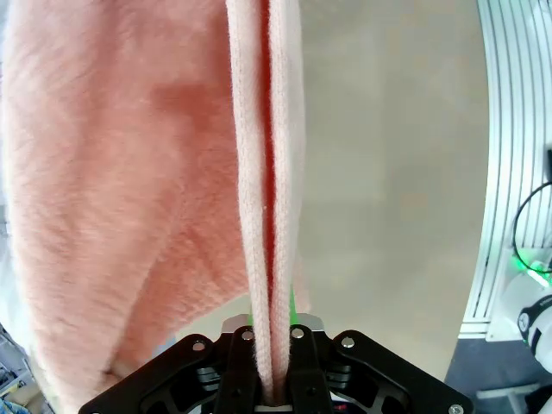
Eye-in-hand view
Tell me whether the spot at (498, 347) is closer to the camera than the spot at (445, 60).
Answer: Nope
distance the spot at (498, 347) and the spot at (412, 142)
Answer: 158.4 cm
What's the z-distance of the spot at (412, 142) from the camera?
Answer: 44.0 cm
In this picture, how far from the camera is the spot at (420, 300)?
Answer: 49.0 cm
